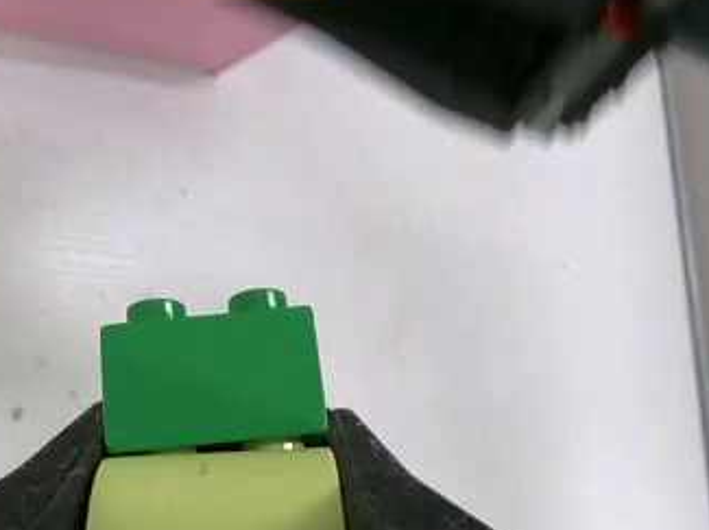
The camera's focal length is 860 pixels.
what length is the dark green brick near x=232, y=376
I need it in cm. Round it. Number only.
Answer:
3
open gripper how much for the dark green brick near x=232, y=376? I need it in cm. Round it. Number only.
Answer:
2
